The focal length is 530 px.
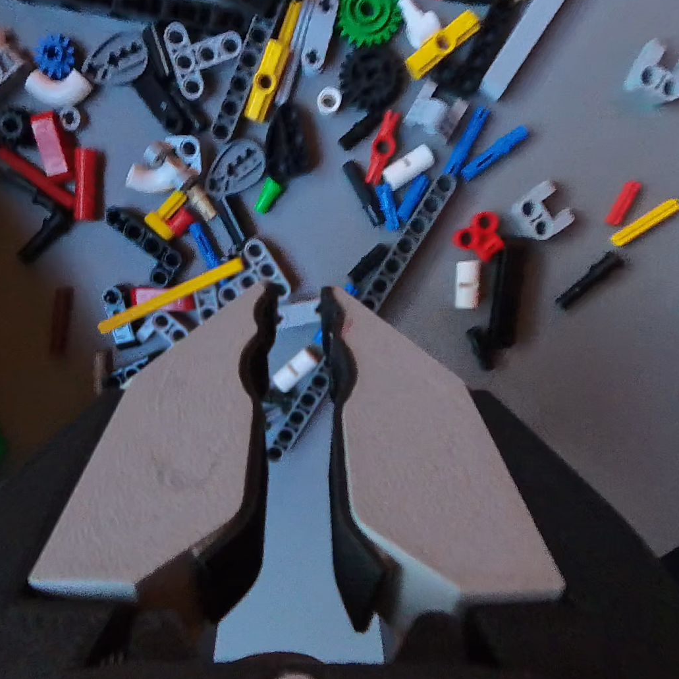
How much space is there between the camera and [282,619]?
8.48 inches

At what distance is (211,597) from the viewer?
0.229ft

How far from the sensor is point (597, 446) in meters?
0.209

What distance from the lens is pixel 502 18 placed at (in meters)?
0.175

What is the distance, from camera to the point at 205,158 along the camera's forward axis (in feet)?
0.594

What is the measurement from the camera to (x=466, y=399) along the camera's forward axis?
9.5cm

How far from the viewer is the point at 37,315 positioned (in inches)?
7.44

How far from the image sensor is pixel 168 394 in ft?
0.301

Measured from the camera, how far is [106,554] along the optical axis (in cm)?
6.5
